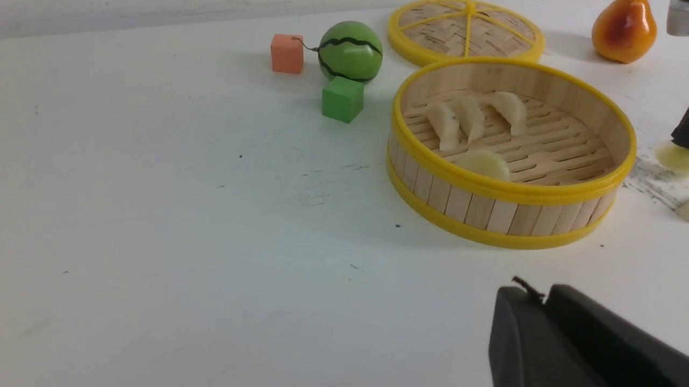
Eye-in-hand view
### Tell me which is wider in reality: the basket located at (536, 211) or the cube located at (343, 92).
The basket

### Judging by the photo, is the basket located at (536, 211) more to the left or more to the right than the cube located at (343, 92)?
Right

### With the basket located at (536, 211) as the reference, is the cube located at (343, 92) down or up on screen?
Up

